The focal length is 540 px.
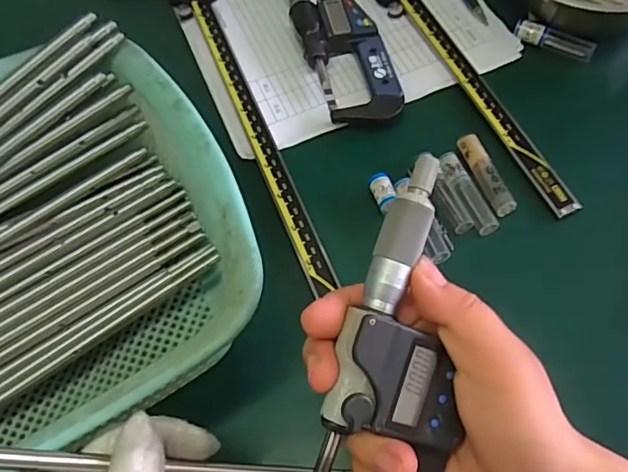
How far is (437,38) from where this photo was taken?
39.1 cm

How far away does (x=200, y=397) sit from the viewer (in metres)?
0.299

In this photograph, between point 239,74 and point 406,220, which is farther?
point 239,74

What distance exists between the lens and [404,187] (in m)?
0.334

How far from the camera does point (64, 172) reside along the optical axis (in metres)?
0.333

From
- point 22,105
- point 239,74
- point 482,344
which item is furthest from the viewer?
point 239,74

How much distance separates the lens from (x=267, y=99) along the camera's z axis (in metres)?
0.388

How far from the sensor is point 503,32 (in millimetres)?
386

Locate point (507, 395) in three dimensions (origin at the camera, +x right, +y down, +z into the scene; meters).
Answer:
(0.070, 0.058, 0.185)

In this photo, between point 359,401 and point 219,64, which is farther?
point 219,64

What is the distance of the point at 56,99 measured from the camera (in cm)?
31.8

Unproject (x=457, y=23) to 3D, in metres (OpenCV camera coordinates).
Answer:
(0.107, -0.156, 0.402)

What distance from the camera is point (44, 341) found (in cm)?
30.0

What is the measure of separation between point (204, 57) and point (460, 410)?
1.057 ft

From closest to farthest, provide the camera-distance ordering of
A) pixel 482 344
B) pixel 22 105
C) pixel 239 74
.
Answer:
pixel 482 344 < pixel 22 105 < pixel 239 74

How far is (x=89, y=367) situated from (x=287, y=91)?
22.2 centimetres

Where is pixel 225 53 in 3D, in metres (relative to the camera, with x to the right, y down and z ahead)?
(-0.062, -0.131, 0.407)

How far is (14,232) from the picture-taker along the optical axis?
32.6cm

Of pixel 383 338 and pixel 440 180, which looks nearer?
pixel 383 338

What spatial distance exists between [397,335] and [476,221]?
0.486ft

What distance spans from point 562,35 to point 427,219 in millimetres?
252

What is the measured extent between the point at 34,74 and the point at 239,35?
0.156 m

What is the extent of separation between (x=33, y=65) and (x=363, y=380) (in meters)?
0.251
